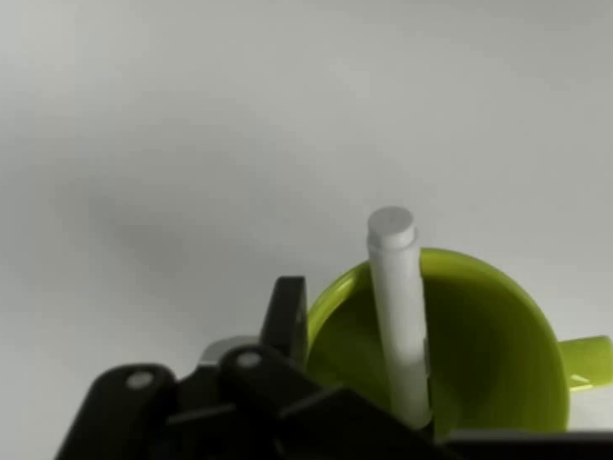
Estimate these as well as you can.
camera to the spot at (393, 166) distance pls
Use centimetres. A rough figure will do. Format: JSON -> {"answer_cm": 30}
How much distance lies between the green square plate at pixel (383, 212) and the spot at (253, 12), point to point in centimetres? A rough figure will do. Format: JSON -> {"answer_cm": null}
Does this frame include the marker? Format: JSON -> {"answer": true}
